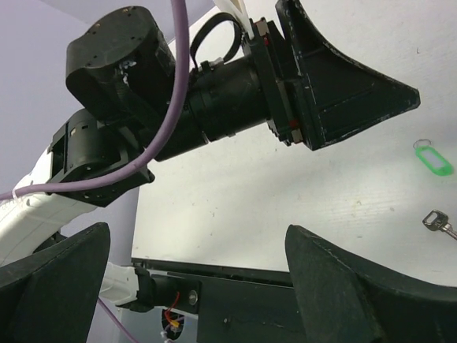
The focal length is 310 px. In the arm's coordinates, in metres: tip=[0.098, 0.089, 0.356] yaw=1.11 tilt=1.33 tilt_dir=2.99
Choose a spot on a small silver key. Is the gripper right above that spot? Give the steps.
Small silver key: pixel (436, 220)
Where the gripper would land: (431, 262)
Gap right in the picture ≈ 0.015 m
Gap up in the picture ≈ 0.049 m
Picture right, in the arm's axes = (cos(yaw), sin(yaw)) = (cos(1.11), sin(1.11)) = (0.445, 0.896)
Picture up, in the arm's axes = (-sin(yaw), cos(yaw)) = (-0.896, 0.445)
Move = gap right * picture right + gap up * picture up = 0.015 * (0.445, 0.896) + 0.049 * (-0.896, 0.445) = (-0.037, 0.035) m
Goal = tip + move = (0.098, 0.089) + (-0.037, 0.035) = (0.061, 0.124) m
Length of the move = sqrt((-0.037)^2 + 0.035^2) = 0.051 m
Lined up (within 0.02 m)? 0.051 >= 0.02, so no
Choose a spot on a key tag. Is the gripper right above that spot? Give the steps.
Key tag: pixel (431, 158)
Where the gripper would land: (431, 262)
Gap right in the picture ≈ 0.024 m
Gap up in the picture ≈ 0.127 m
Picture right, in the arm's axes = (cos(yaw), sin(yaw)) = (cos(1.11), sin(1.11)) = (0.445, 0.896)
Picture up, in the arm's axes = (-sin(yaw), cos(yaw)) = (-0.896, 0.445)
Move = gap right * picture right + gap up * picture up = 0.024 * (0.445, 0.896) + 0.127 * (-0.896, 0.445) = (-0.103, 0.078) m
Goal = tip + move = (0.098, 0.089) + (-0.103, 0.078) = (-0.005, 0.167) m
Length of the move = sqrt((-0.103)^2 + 0.078^2) = 0.129 m
Lined up (within 0.02 m)? 0.129 >= 0.02, so no
